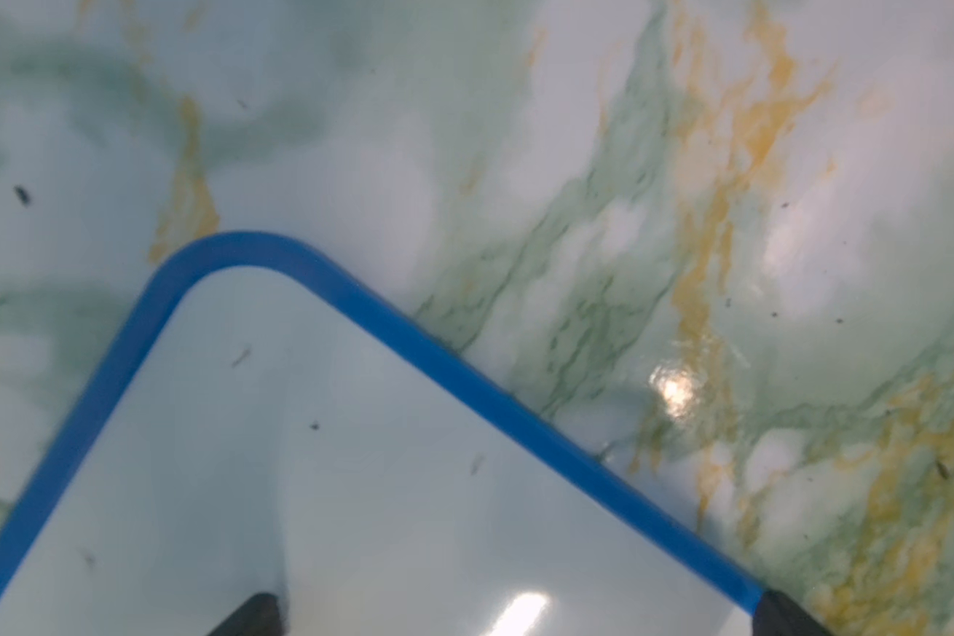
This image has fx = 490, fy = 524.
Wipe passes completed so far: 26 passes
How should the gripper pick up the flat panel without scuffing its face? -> Grip it by the rim and lift gently rather than dragging on the flat face.
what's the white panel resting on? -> a marble-look surface
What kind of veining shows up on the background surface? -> It has irregular green and yellow-gold veins over a pale base.
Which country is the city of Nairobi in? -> Nairobi is in Kenya.
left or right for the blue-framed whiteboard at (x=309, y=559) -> left
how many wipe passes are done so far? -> 26 passes are done so far.
